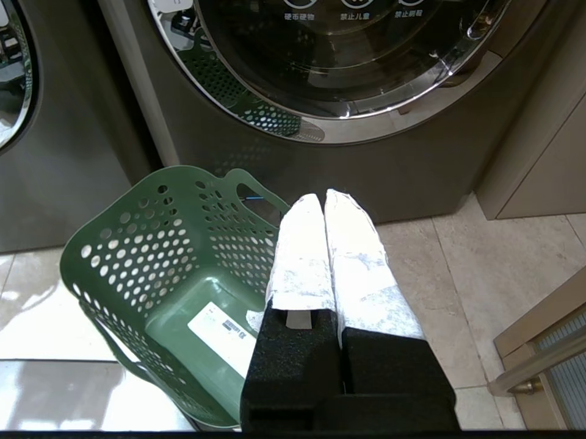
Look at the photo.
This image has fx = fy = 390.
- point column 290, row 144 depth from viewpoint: 27 in
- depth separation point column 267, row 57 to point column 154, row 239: 6 in
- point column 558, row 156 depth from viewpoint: 29 in
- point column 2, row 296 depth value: 32 in
